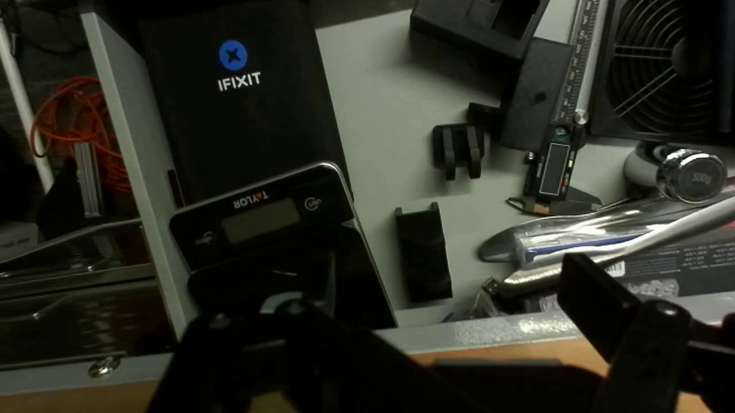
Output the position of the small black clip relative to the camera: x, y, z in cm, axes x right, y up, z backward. (7.1, 5.0, -33.4)
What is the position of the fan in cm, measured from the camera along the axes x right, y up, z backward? (21.4, 10.7, -30.9)
